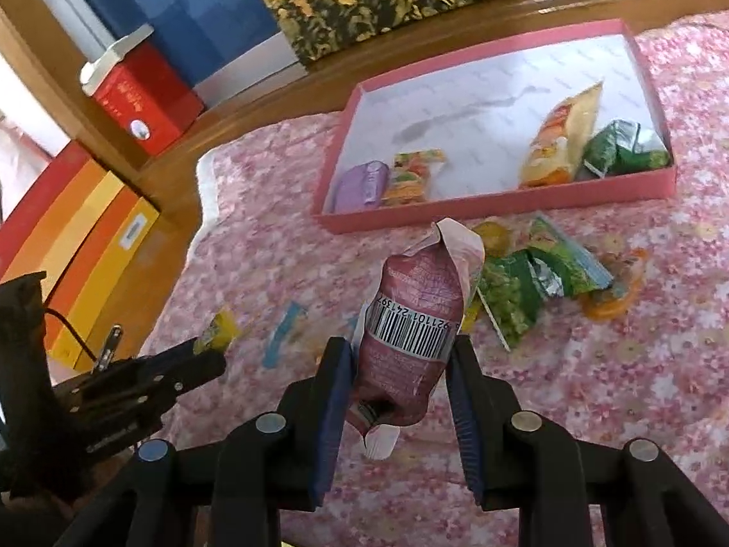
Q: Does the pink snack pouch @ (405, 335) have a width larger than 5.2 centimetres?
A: No.
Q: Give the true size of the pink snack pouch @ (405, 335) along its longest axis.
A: ~7.4 centimetres.
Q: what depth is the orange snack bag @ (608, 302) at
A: ~18.5 centimetres.
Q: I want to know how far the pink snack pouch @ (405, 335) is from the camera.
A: ~11.0 centimetres.
